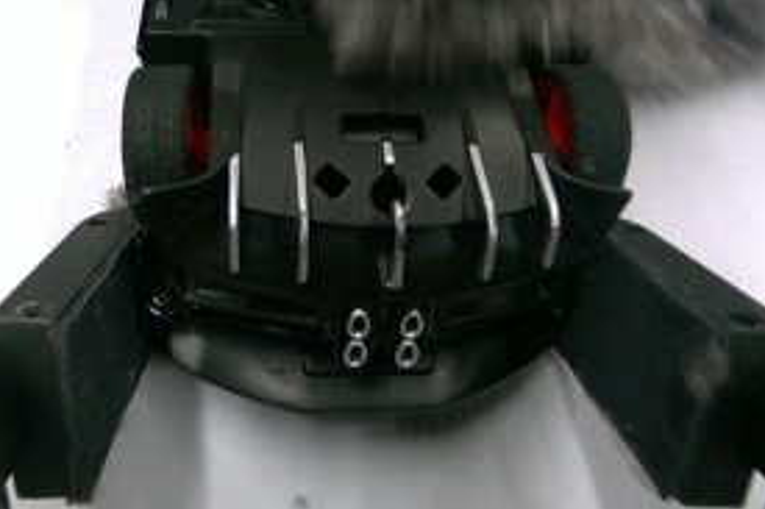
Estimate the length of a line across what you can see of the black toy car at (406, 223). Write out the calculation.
Physical span ≈ 6.5 cm
Endpoints: (131, 81), (559, 302)
Span in pixels = √((559 − 131)² + (302 − 81)²) = 482 px
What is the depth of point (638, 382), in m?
0.070
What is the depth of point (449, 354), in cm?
7.9
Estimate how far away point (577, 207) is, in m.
0.073
